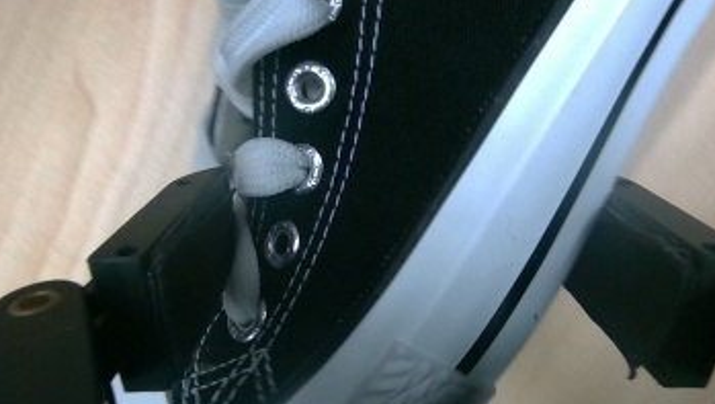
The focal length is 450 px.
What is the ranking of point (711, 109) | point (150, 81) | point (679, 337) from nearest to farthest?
point (679, 337) → point (711, 109) → point (150, 81)

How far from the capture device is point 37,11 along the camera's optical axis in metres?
0.163

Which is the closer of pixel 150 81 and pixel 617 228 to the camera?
pixel 617 228

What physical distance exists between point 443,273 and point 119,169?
0.468ft

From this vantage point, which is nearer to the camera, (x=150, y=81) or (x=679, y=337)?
(x=679, y=337)

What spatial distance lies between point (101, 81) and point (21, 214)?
6.4 cm

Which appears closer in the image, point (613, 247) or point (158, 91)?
point (613, 247)

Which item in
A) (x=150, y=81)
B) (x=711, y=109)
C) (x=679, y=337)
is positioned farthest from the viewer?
(x=150, y=81)

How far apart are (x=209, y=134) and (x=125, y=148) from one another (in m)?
0.034

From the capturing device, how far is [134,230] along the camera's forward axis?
0.079 metres

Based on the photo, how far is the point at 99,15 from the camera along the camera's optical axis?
6.32 inches

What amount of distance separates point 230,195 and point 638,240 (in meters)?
0.082

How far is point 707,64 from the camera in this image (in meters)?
0.137

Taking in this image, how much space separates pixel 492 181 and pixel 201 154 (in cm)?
12.1

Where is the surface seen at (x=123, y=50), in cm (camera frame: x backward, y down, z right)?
(-16.1, -5.4, -8.4)

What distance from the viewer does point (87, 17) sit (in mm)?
161

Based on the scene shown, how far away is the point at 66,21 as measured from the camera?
0.533ft

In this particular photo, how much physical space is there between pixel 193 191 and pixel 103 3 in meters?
0.110

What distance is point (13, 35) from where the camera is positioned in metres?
0.166

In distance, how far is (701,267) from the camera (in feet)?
0.213

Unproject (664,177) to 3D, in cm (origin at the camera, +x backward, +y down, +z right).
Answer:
(-14.3, -0.8, 10.2)

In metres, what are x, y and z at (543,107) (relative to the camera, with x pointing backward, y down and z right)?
(-0.070, -0.015, 0.030)

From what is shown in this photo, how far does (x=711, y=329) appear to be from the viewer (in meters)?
0.069
